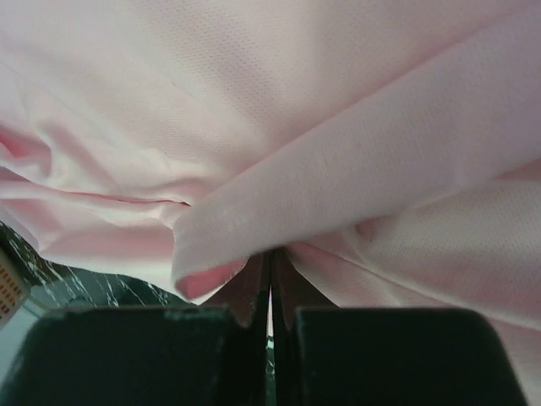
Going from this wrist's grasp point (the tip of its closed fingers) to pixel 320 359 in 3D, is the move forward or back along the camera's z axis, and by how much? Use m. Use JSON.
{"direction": "back", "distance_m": 0.118}

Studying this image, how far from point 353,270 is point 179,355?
0.11m

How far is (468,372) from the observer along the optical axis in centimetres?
3.1

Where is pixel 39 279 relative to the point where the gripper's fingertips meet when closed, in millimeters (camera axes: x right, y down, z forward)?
(-358, 92, 352)

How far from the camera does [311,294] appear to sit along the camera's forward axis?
0.09 metres

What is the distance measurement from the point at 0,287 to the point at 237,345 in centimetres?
61.6

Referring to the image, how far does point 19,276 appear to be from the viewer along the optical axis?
526mm

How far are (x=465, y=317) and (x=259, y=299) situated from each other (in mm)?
57

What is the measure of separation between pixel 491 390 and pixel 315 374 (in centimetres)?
1.6

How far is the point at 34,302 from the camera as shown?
637 millimetres

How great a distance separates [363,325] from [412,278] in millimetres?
103

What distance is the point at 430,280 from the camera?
12.4 centimetres

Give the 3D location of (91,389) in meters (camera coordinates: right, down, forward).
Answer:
(-0.017, 0.017, 0.030)

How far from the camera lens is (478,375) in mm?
30

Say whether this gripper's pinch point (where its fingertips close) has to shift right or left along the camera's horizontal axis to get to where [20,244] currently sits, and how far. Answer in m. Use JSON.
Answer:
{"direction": "left", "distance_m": 0.340}

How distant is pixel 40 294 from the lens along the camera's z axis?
1.863 feet

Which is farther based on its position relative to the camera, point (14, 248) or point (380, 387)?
point (14, 248)

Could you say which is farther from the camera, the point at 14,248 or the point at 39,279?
the point at 39,279

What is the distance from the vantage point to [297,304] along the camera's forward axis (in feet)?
0.27

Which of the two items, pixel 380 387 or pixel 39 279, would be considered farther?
pixel 39 279

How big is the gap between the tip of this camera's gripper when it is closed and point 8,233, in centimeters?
45.9

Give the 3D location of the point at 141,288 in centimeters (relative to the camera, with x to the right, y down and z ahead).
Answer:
(-11.9, 7.4, 29.7)

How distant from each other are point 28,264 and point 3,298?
0.08 metres

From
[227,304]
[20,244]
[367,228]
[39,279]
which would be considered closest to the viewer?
[227,304]

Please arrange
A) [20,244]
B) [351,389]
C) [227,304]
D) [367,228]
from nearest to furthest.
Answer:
[351,389], [227,304], [367,228], [20,244]

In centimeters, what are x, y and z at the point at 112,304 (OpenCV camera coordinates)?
(-18.5, 11.1, 37.6)

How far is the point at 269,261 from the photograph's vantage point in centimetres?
11.8
